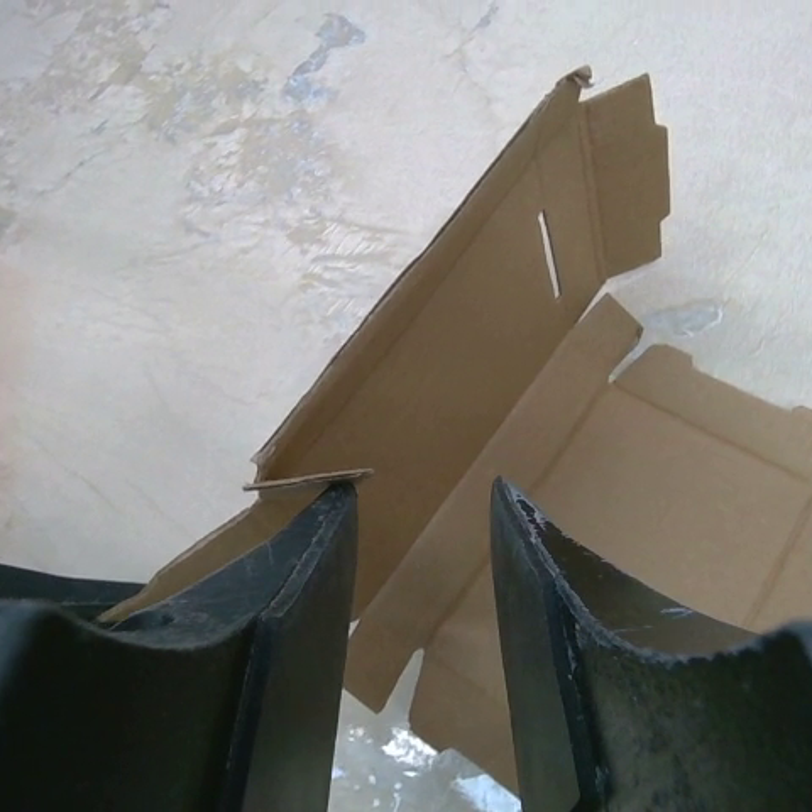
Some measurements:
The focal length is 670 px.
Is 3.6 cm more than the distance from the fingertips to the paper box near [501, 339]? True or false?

false

